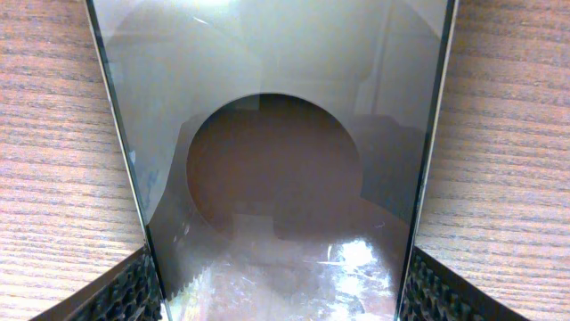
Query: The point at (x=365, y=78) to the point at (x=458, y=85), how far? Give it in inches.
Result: roughly 1.0 in
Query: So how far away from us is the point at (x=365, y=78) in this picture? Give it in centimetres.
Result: roughly 6.8 cm
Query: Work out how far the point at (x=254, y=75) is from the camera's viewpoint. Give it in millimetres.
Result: roughly 67 mm
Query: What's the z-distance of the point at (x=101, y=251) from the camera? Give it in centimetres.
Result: roughly 9.7 cm
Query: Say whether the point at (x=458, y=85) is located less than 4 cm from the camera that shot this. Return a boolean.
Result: false
